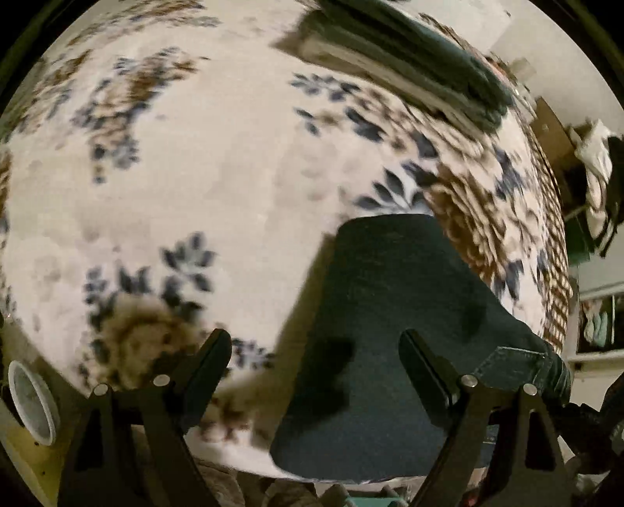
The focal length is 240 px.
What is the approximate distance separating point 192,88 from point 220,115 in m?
0.069

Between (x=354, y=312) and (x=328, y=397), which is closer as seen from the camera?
(x=328, y=397)

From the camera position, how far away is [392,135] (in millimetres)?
223

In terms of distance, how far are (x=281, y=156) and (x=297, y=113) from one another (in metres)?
0.058

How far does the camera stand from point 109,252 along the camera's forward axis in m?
0.157

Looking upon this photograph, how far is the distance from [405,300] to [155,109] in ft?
1.008

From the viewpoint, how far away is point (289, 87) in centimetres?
21.1

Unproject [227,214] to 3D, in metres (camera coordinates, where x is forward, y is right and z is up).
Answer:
(0.179, -0.069, 0.040)

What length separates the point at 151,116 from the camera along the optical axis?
170 mm

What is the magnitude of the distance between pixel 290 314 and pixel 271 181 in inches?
4.31

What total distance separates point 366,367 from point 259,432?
0.117m

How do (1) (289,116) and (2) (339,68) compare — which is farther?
(2) (339,68)

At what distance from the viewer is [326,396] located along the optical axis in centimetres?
13.8

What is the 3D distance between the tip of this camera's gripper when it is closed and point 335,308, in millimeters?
41

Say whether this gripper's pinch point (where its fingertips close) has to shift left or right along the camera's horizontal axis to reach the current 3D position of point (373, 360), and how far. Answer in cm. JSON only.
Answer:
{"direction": "right", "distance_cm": 4.0}

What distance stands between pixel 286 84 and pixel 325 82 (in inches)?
1.87

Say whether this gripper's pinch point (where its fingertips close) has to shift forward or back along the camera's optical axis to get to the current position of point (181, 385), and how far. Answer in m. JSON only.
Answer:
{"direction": "back", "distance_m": 0.063}

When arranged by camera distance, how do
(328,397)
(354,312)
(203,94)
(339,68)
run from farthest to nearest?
(339,68) > (203,94) > (354,312) > (328,397)

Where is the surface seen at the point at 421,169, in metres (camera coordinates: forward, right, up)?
(0.223, 0.114, 0.101)

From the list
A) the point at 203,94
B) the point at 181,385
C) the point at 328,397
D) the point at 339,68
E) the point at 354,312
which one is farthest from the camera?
the point at 339,68

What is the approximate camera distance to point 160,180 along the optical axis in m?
0.167

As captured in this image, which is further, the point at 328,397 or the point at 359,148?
the point at 359,148

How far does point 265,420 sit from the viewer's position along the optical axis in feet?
0.561

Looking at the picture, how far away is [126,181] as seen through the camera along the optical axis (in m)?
0.158

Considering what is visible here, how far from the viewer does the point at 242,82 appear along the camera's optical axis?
7.90 inches

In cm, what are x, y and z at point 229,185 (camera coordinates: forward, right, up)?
(18.0, -6.9, 6.4)

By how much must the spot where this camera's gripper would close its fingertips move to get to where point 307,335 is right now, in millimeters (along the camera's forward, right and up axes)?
(56, -5, -23)
